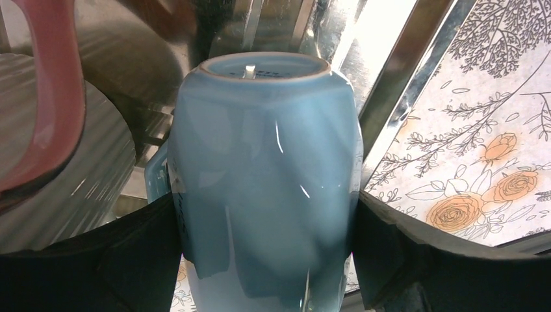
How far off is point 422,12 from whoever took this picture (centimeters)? about 12.3 cm
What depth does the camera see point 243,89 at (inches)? about 3.2 in
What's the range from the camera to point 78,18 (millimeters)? about 121 mm
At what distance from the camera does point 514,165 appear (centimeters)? about 17.5 cm
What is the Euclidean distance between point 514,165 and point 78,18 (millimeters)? about 253 mm
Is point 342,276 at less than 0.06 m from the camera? no
